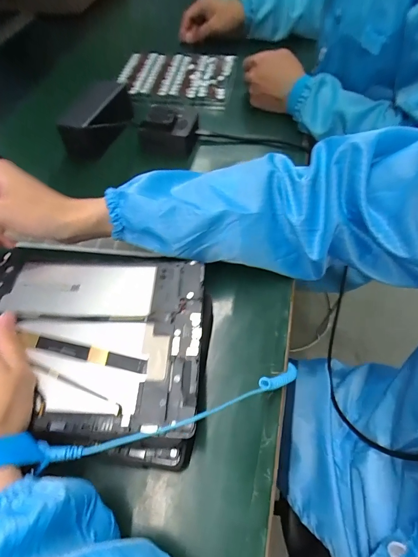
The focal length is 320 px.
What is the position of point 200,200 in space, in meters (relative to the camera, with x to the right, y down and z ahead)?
(-0.008, -0.076, 0.313)

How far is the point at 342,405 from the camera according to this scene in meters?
0.450

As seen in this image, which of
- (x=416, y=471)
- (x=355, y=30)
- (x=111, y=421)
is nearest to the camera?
(x=111, y=421)

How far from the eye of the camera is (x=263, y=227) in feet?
1.030

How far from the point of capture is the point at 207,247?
325 mm

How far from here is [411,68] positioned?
38.2 centimetres

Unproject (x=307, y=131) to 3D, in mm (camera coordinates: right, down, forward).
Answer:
(146, -218, 479)

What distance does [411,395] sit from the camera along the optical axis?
288 millimetres

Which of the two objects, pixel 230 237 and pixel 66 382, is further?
pixel 230 237

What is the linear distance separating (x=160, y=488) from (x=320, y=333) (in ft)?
3.067

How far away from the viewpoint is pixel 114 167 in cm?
48.3

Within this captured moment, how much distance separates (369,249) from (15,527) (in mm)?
338

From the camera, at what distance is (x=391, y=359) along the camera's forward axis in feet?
3.490

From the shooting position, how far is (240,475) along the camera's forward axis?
0.254 m

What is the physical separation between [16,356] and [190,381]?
0.427 feet

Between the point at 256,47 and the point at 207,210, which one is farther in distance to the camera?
the point at 256,47

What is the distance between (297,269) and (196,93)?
390 millimetres

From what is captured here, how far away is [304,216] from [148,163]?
283mm

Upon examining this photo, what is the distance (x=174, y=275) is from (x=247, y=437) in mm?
151

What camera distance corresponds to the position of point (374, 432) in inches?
14.21

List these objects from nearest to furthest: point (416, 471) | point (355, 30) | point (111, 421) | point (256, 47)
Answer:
point (111, 421) → point (416, 471) → point (355, 30) → point (256, 47)

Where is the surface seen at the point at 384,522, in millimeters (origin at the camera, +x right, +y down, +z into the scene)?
(174, 242, 320)

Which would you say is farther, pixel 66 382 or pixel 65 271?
pixel 65 271
